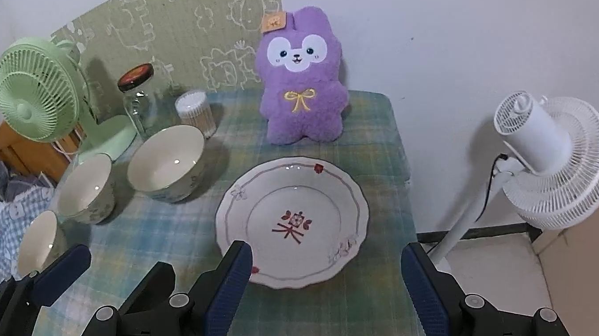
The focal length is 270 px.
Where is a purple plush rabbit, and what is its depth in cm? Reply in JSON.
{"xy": [301, 82], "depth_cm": 37.3}
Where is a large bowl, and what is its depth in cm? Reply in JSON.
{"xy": [167, 168], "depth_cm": 36.1}
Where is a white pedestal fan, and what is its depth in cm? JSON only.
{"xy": [549, 157], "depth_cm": 37.2}
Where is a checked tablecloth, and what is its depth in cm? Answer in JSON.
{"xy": [328, 329], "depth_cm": 24.6}
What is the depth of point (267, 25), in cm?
38.0
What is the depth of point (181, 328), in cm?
6.2
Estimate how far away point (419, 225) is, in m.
0.935
